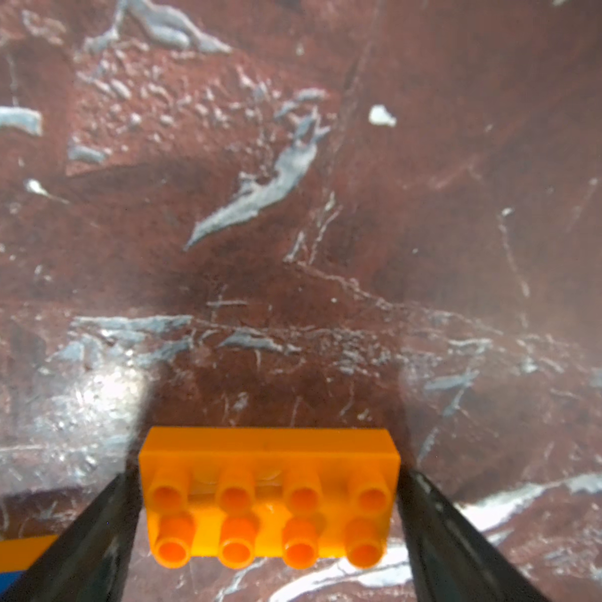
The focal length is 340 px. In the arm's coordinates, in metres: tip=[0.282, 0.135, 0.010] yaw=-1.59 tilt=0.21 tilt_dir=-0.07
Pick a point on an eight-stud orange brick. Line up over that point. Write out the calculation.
Eight-stud orange brick: at (269, 500)
Going straight down, the gripper lands at: (268, 488)
Offset right in the image: about 0.000 m
Offset up in the image: about 0.007 m, ignoring height (the point only appears below the landing spot because of the viewpoint)
Image right, in the arm's axes = (cos(yaw), sin(yaw)) = (cos(-1.59), sin(-1.59)) = (-0.019, -1.000)
Image up, in the arm's axes = (-sin(yaw), cos(yaw)) = (1.000, -0.019)
Move = offset right * image right + offset up * image up = 0.000 * (-0.019, -1.000) + 0.007 * (1.000, -0.019) = (0.007, 0.000) m
Goal = tip + move = (0.282, 0.135) + (0.007, 0.000) = (0.289, 0.135) m
Length of the move = sqrt(0.007^2 + 0.000^2) = 0.007 m
Lined up to begin with (within 0.02 m)? 0.007 < 0.02, so yes
